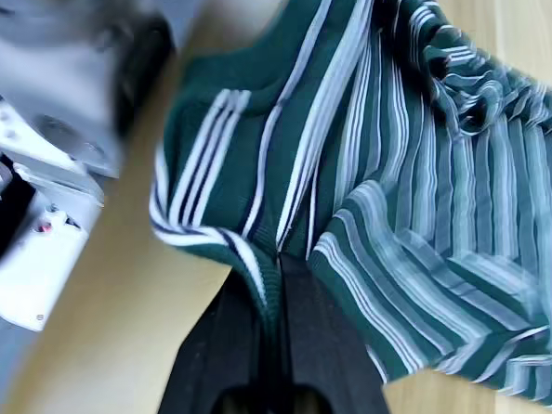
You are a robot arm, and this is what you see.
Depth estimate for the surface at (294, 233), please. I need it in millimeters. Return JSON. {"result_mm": 121}
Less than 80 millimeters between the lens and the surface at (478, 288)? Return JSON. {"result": false}
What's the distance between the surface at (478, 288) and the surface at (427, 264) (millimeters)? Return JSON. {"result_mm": 30}
